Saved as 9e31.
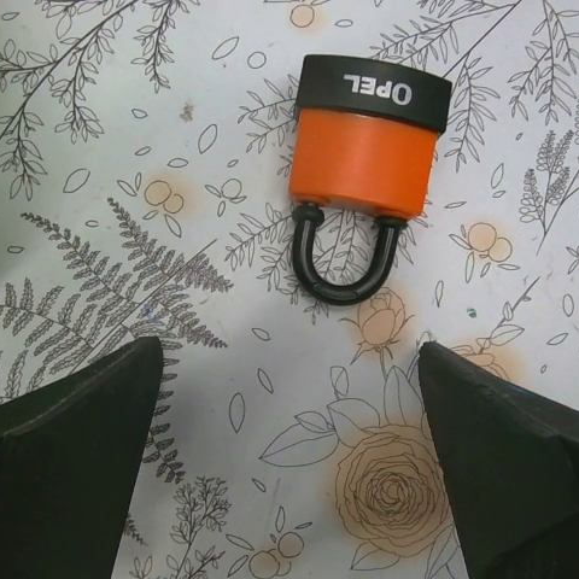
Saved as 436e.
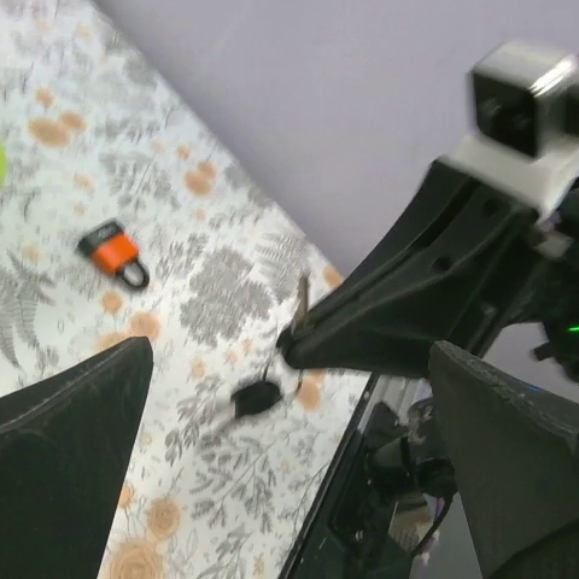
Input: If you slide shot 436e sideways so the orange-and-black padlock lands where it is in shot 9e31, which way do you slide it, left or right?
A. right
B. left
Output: A.
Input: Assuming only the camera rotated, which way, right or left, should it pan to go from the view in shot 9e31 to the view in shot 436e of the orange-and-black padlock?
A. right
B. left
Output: A.
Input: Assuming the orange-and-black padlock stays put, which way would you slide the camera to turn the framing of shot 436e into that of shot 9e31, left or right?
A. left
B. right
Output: A.
